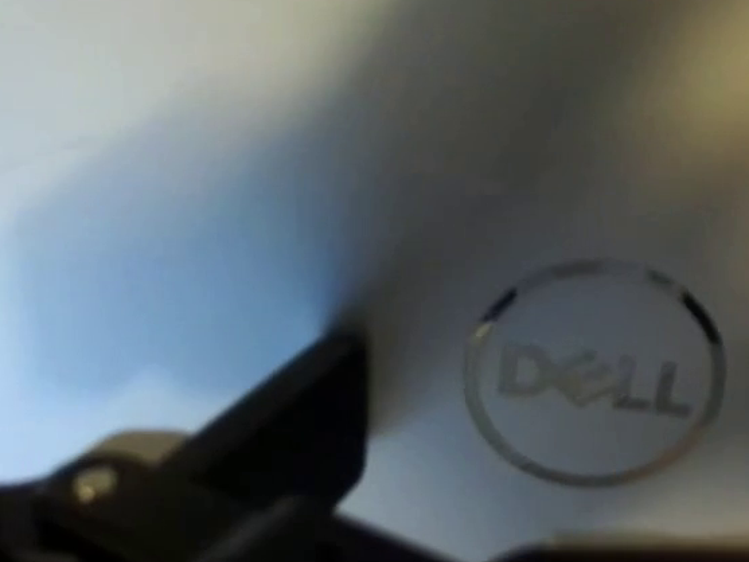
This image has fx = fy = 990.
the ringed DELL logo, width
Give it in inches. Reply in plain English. 1.6 inches or so.
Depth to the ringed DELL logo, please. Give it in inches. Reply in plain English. It's about 5.9 inches away.
